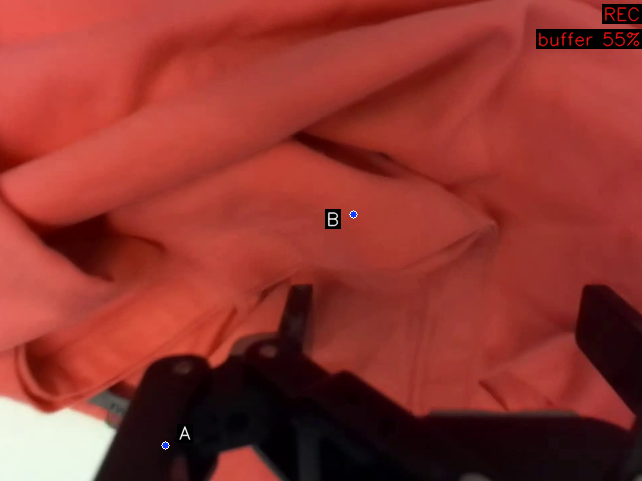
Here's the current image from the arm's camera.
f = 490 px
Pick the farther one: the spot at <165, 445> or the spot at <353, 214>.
The spot at <353, 214>.
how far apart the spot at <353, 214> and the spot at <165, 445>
0.082 m.
